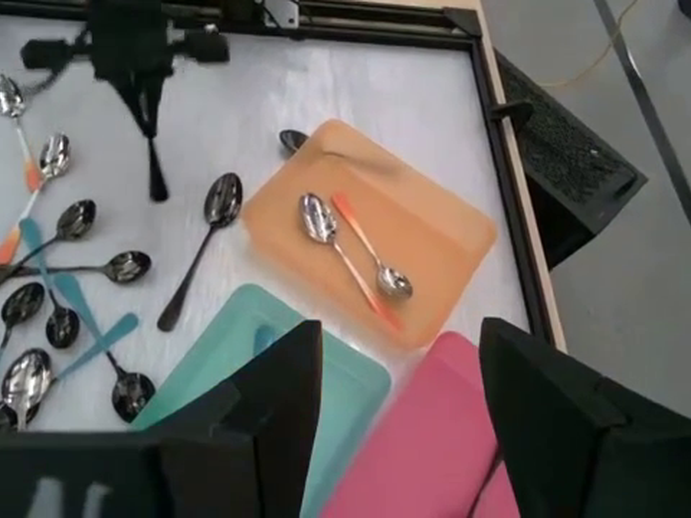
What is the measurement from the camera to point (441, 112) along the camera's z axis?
71.1 cm

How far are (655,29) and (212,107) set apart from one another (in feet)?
8.259

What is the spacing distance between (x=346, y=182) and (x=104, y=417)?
396mm

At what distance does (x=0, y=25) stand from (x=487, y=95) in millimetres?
708

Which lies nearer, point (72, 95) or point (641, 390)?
point (72, 95)

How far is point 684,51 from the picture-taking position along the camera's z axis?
7.267ft

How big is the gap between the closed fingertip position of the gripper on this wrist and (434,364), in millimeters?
457

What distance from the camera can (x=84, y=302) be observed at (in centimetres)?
51.4

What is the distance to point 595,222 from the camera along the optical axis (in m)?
0.995

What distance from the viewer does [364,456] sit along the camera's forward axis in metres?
0.490

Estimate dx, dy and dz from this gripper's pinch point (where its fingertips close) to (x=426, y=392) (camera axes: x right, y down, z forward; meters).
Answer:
(0.081, 0.133, 0.421)

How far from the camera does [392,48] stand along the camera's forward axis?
75.6 cm

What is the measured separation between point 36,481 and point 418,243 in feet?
1.928

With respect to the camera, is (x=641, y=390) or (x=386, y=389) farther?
(x=641, y=390)

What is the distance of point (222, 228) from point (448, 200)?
28.7cm

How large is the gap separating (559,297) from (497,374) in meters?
1.622

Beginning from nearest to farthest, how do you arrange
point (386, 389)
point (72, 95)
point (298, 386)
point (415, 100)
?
point (298, 386), point (386, 389), point (72, 95), point (415, 100)

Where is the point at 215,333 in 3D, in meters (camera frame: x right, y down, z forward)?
(-0.146, 0.083, 0.524)

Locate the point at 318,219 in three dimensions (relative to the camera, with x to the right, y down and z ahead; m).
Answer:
(-0.033, -0.049, 0.583)

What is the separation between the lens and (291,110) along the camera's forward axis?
26.46 inches

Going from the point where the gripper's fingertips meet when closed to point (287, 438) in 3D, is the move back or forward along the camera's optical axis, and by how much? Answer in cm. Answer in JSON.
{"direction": "back", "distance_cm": 3.7}

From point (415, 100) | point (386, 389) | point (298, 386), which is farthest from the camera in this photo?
point (415, 100)

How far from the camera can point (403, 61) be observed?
2.451 ft

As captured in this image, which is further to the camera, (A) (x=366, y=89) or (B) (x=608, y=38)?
(B) (x=608, y=38)

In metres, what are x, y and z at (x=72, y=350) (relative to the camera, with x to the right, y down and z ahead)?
(-0.288, 0.097, 0.491)

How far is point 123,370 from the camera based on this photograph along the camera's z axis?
1.610 ft

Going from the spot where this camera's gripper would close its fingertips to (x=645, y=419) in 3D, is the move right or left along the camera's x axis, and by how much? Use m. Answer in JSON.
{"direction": "right", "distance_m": 0.028}
